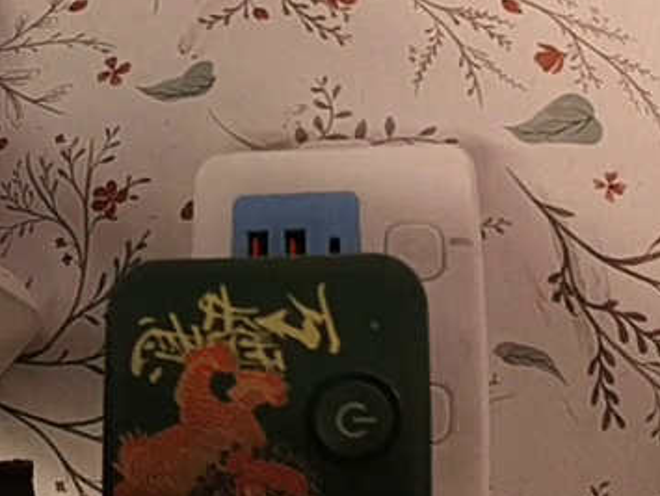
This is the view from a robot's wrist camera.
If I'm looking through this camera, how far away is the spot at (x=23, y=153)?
The spot at (x=23, y=153) sits about 8 in away.
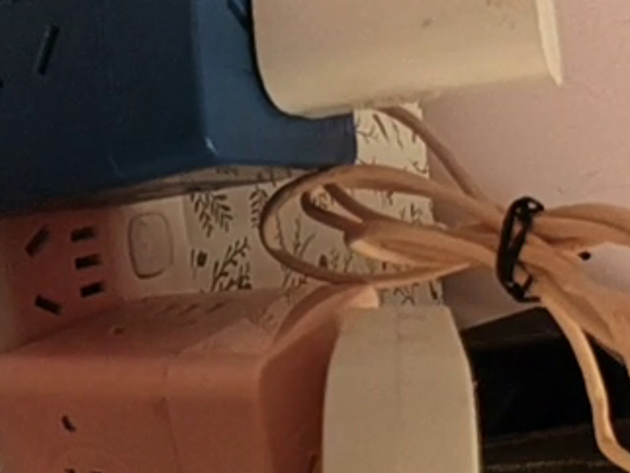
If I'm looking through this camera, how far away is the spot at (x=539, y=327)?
The spot at (x=539, y=327) sits about 7 in away.
